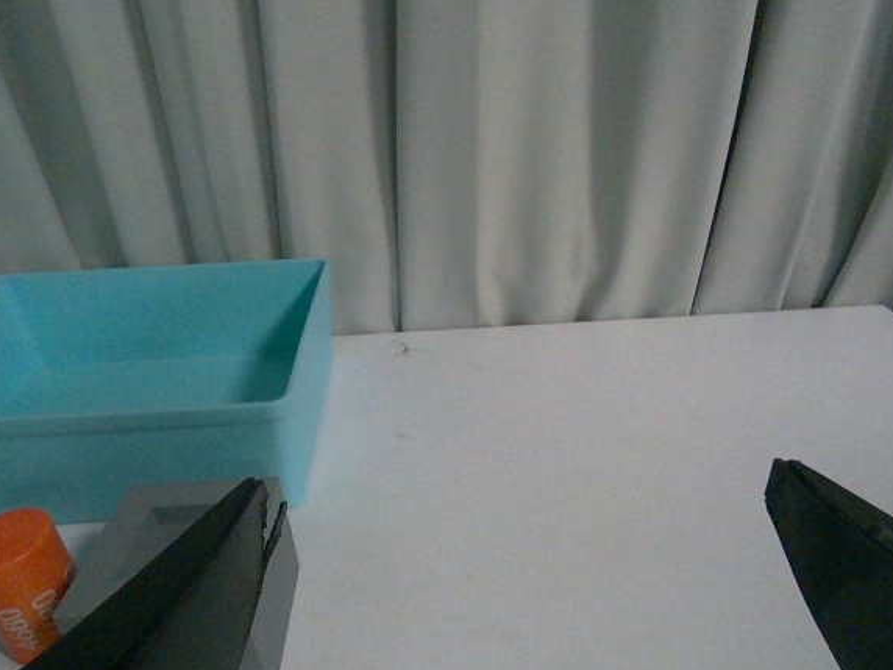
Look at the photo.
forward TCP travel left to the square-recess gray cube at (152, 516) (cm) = 18
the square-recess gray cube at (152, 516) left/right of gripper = left
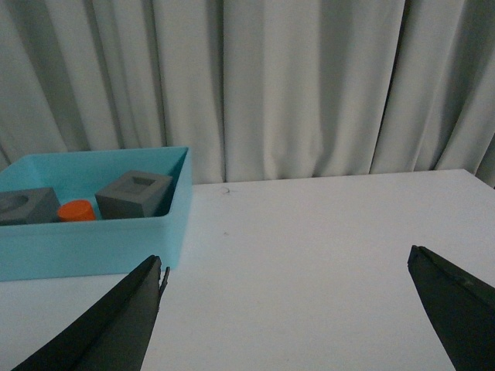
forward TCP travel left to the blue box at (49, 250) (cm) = 24
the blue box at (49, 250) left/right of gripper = left
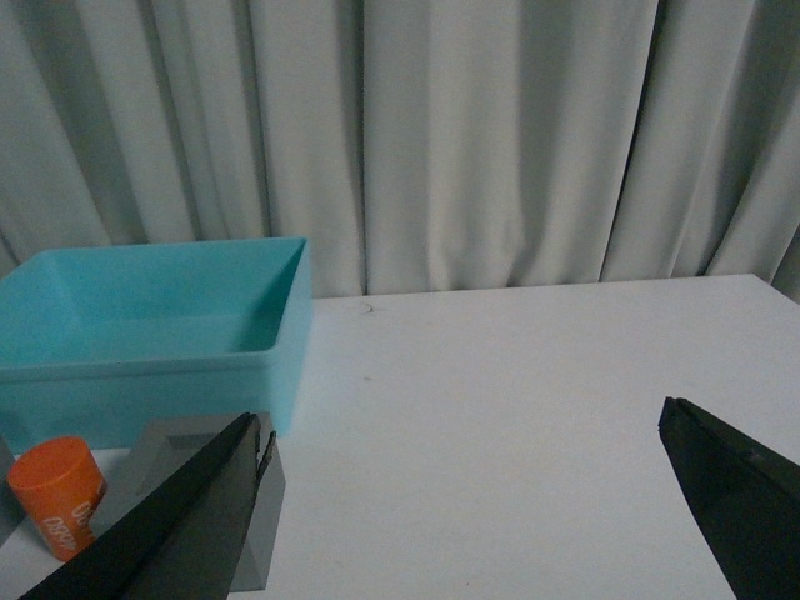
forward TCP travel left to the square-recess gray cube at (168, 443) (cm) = 18
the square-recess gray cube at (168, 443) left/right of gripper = left
